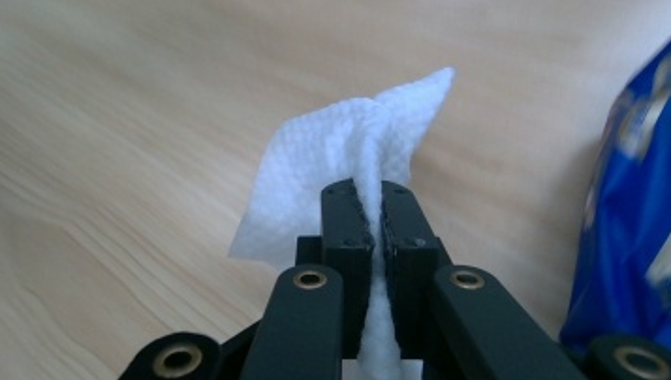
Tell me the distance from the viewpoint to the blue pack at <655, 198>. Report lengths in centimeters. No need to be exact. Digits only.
11
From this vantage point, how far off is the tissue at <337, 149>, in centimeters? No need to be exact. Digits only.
14
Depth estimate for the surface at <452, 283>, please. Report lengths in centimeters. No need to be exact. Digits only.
7
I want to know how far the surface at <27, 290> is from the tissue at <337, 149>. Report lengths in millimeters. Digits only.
121
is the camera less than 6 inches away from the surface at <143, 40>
No
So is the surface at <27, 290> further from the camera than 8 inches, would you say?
No
